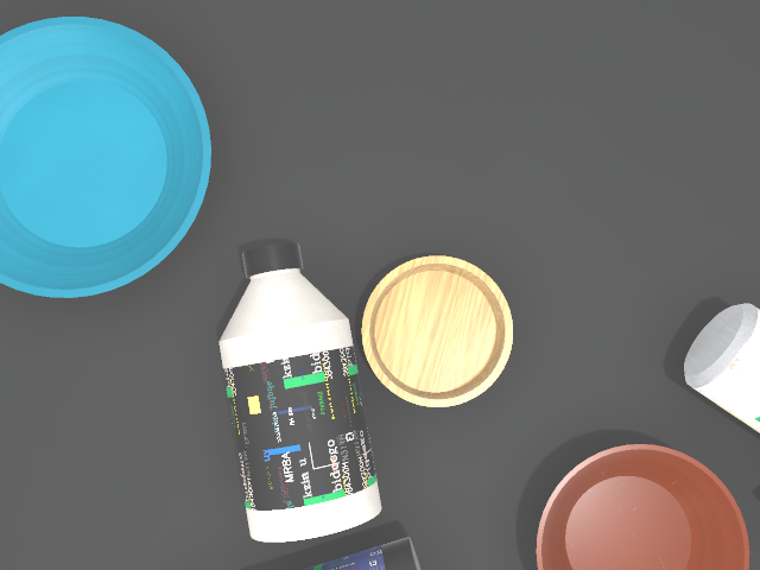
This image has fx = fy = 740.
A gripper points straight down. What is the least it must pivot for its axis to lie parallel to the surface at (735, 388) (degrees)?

45°

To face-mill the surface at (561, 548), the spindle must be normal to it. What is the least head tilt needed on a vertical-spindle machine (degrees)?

47°

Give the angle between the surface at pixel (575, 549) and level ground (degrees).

0°

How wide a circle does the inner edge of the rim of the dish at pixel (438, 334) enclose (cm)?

7.3cm

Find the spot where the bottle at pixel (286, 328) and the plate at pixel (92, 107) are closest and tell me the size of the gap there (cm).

3.6cm

